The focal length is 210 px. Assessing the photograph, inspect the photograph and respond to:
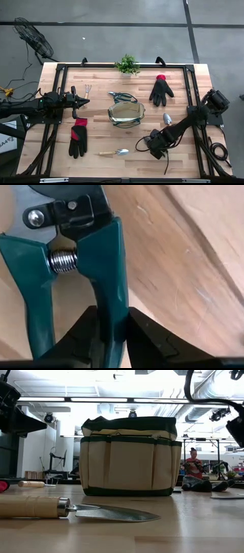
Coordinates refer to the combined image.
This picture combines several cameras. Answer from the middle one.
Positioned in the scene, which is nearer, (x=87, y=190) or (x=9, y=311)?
(x=87, y=190)

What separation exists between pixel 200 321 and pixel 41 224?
104 mm

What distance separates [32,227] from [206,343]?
12.3 centimetres

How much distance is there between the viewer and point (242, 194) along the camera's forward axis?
98mm

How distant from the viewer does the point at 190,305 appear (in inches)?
4.92

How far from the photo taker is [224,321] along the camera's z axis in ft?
0.431

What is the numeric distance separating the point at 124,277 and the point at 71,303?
0.146ft

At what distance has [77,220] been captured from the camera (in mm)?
84

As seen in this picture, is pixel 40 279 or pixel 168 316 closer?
pixel 40 279

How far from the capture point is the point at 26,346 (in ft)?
0.444

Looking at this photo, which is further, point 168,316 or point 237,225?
point 168,316

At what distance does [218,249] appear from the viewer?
11.0 centimetres

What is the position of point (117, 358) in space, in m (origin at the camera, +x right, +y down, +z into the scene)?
(-0.002, 0.039, 0.100)

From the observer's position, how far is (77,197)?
8.1 cm

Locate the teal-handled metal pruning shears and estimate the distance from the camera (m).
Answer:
(107, 259), 0.088 m

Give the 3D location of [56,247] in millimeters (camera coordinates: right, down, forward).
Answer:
(-31, -13, 95)

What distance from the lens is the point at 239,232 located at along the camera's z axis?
0.106 m

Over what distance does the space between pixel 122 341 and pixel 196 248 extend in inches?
2.28
